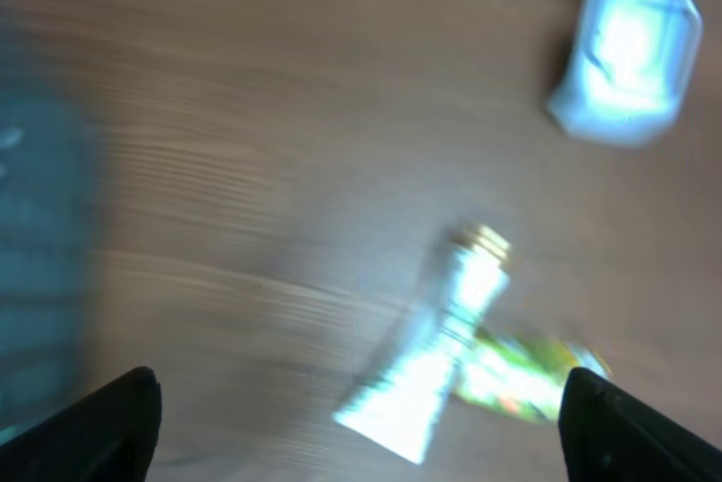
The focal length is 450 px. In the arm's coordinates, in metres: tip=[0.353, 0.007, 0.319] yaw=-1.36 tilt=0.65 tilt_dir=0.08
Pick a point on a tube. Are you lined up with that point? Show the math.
Tube: pixel (392, 410)
Going straight down, the gripper lands at: (315, 336)
Error right in the image ~ 0.069 m
Error up in the image ~ -0.062 m
Image right, in the arm's axes = (cos(yaw), sin(yaw)) = (cos(-1.36), sin(-1.36)) = (0.209, -0.978)
Image up, in the arm's axes = (-sin(yaw), cos(yaw)) = (0.978, 0.209)
Move = error right * image right + error up * image up = 0.069 * (0.209, -0.978) + (-0.062) * (0.978, 0.209) = (-0.046, -0.080) m
Goal = tip + move = (0.353, 0.007) + (-0.046, -0.080) = (0.307, -0.073) m
Distance to move = sqrt((-0.046)**2 + (-0.080)**2) = 0.092 m
Lined up (within 0.02 m)? 0.092 >= 0.02, so no
